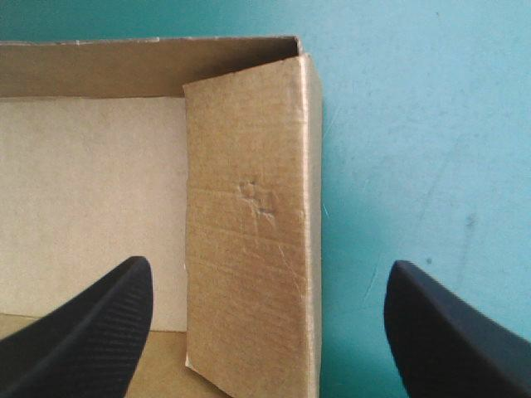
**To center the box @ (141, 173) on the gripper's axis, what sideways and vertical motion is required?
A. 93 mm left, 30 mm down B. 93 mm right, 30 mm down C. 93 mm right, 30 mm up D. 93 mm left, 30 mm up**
A.

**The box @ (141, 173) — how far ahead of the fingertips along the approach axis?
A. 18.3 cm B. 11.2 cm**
A.

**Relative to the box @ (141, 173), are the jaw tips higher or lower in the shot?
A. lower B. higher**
A.

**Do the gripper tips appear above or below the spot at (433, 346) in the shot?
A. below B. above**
B.

